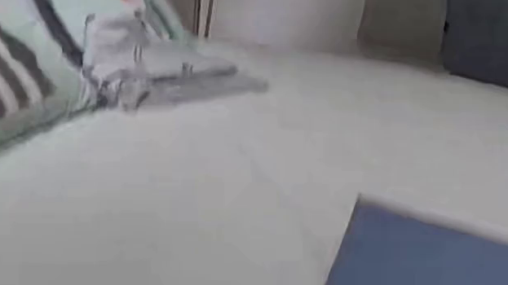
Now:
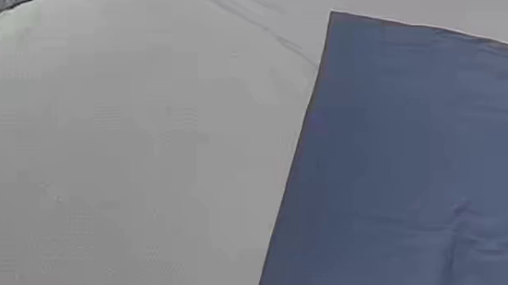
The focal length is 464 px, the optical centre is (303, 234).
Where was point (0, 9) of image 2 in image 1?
[60, 117]
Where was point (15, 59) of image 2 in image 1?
[62, 189]
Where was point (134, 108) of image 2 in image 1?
[156, 282]
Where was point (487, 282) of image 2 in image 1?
out of view
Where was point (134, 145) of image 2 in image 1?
out of view
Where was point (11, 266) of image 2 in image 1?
out of view
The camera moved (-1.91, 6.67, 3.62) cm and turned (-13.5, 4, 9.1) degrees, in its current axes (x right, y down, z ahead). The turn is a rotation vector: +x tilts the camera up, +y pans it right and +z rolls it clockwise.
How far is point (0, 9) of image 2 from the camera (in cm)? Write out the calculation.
Same point in image 1: (60, 117)
Lens distortion: too large to triangulate
Depth by eye ≈ 49.8 cm
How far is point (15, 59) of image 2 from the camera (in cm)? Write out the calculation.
Same point in image 1: (62, 189)
Lens distortion: too large to triangulate
Depth by eye ≈ 38.7 cm
